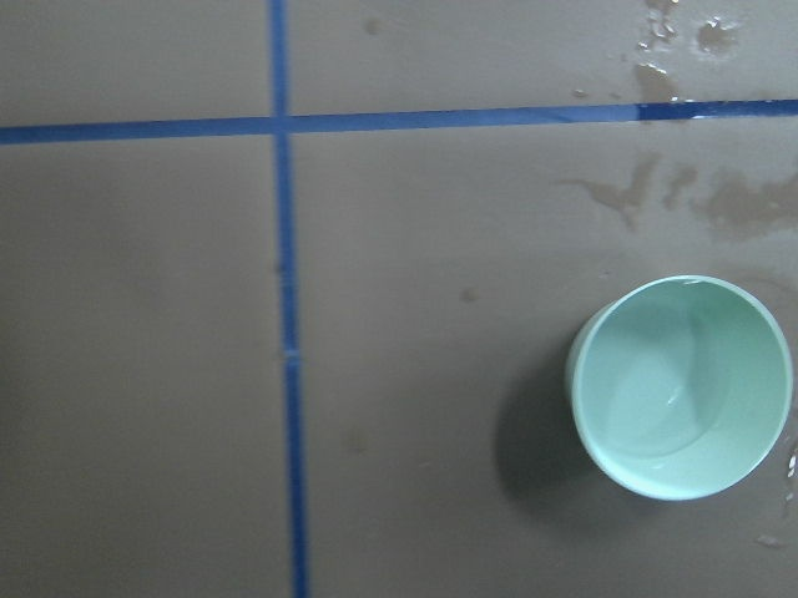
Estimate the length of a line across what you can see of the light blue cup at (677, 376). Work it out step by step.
Actual size ≈ 11.6 cm
Opposite edges: (634, 290), (731, 485)
Size in the image = √((731 - 634)² + (485 - 290)²) = 218 px
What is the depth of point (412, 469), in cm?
34.4
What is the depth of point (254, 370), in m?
0.336
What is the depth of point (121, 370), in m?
0.331
